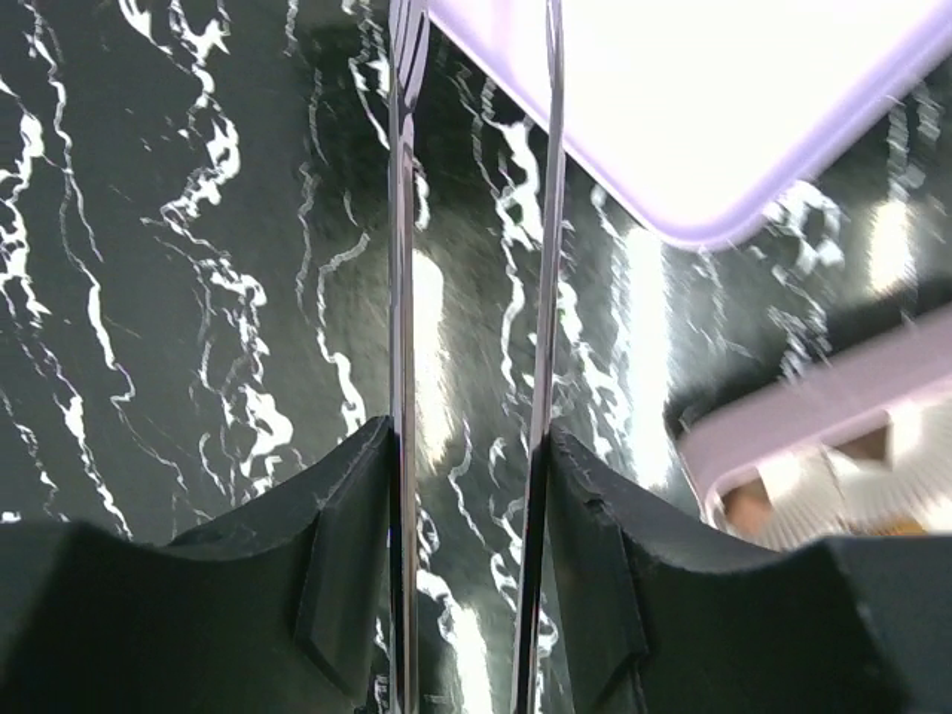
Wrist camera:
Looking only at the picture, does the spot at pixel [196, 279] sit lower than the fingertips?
no
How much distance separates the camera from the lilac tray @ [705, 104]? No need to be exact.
about 26 centimeters
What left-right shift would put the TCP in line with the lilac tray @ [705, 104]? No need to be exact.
right: 10 centimeters
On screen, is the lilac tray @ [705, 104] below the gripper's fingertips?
no
